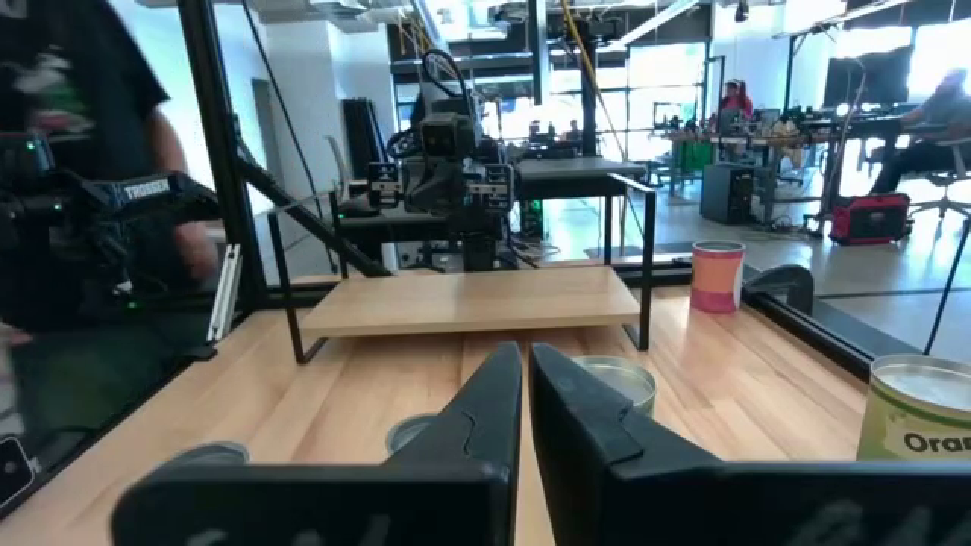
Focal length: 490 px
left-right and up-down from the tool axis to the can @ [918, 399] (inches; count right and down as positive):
[9.1, 4.0]
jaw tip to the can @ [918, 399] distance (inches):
11.2
